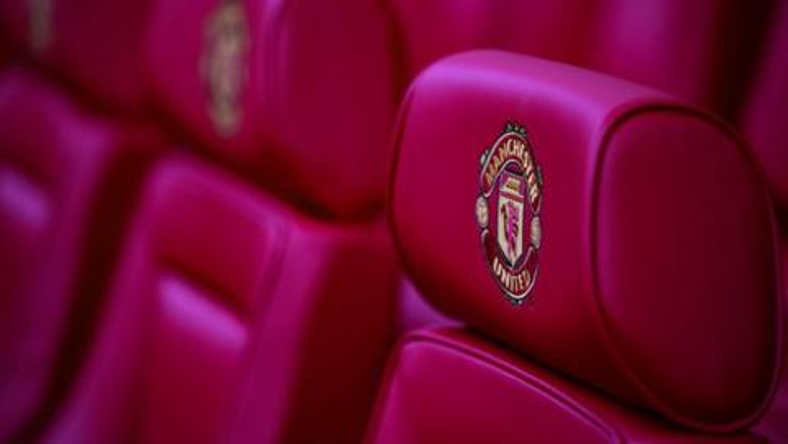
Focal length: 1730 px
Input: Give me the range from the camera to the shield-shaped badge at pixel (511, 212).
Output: About 1063 millimeters
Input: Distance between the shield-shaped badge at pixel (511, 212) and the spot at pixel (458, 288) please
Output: About 93 millimeters
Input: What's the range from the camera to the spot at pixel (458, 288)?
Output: About 1136 millimeters
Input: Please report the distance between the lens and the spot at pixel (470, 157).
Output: About 1103 millimeters
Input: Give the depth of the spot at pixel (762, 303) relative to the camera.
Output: About 997 millimeters
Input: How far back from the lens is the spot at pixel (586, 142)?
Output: About 988 millimeters
